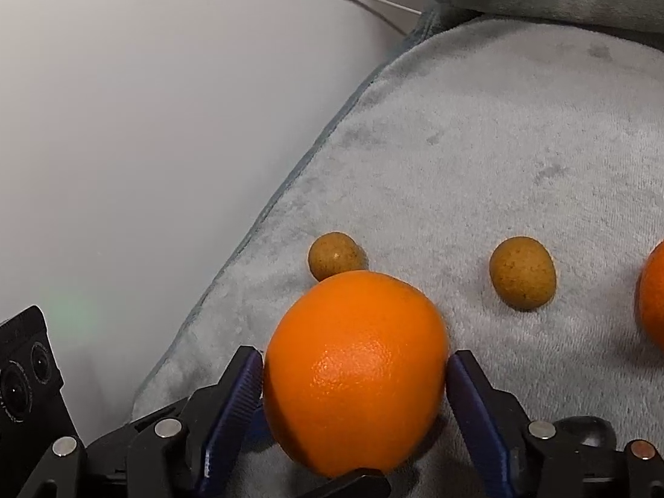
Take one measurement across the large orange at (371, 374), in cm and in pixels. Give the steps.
Real size ~ 5.8 cm
Edge pixels: (265, 369), (443, 379)
Apparent size = sqrt((443 - 265)**2 + (379 - 369)**2) = 178 px
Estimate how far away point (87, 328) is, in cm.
21.2
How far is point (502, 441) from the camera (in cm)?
7.0
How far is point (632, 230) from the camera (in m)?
0.114
